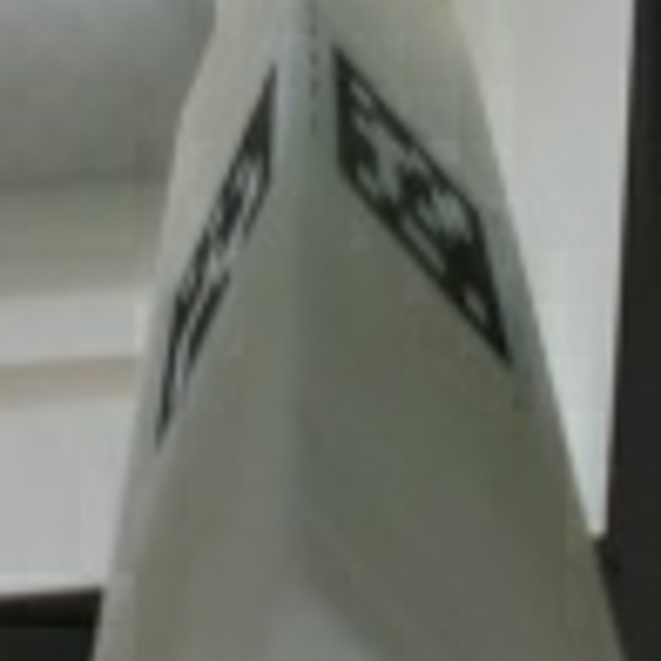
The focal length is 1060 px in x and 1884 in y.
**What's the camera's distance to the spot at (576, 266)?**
168 mm

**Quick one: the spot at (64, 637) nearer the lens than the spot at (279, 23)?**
nope

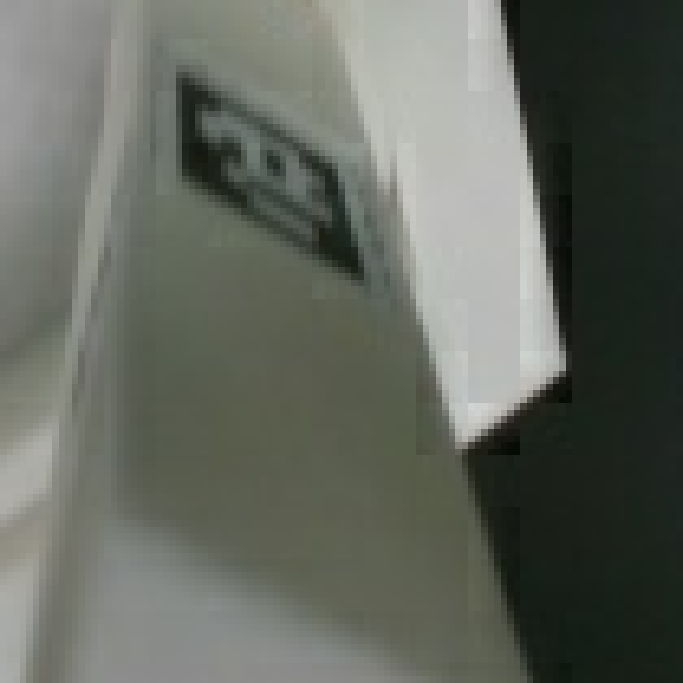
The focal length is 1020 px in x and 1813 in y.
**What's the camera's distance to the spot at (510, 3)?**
195 mm

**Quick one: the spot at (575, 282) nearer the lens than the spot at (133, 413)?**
nope

